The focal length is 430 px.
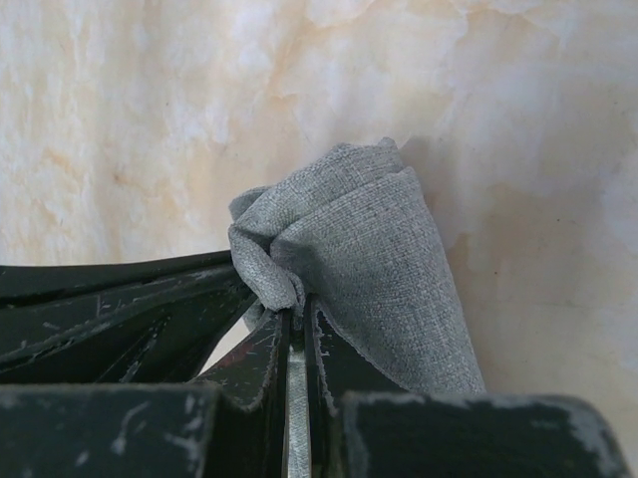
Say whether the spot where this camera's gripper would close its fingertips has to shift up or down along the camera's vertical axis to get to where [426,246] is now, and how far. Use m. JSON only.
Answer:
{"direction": "up", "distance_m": 0.019}

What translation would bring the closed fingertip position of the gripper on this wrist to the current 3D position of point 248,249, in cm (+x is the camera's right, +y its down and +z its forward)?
(-1.5, -1.8, -2.1)

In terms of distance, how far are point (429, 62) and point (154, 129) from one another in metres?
0.16

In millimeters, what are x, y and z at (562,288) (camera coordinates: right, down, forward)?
(67, 14, 119)

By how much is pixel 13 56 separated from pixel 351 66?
34.7 centimetres

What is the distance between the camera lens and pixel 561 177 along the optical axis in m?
0.12

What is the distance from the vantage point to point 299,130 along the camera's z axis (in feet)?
0.56

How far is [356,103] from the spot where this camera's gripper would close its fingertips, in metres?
0.07

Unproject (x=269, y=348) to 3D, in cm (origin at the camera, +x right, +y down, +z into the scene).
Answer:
(-1.1, 2.4, 9.4)

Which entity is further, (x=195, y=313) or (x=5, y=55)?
(x=5, y=55)

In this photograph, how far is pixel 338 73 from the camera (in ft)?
0.51

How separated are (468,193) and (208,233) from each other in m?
0.13

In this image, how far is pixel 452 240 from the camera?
0.14 meters

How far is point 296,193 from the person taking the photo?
0.12 m

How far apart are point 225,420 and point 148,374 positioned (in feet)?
0.36

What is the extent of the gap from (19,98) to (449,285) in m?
0.40

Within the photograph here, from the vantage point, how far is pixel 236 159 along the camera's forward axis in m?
0.20

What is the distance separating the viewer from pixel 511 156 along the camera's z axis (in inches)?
4.85

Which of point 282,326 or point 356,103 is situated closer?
point 282,326

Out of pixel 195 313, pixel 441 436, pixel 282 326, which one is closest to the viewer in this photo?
pixel 441 436

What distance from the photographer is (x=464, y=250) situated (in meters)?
0.14

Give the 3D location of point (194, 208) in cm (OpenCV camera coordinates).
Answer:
(-6.4, -1.6, 22.0)

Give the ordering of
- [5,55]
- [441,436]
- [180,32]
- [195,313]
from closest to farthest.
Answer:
[441,436] → [195,313] → [180,32] → [5,55]

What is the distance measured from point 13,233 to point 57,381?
374mm

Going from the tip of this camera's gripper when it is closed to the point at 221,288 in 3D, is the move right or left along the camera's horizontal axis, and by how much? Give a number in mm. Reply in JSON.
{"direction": "left", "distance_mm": 24}

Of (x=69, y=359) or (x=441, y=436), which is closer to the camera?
(x=441, y=436)

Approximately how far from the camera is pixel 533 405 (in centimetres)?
3.3
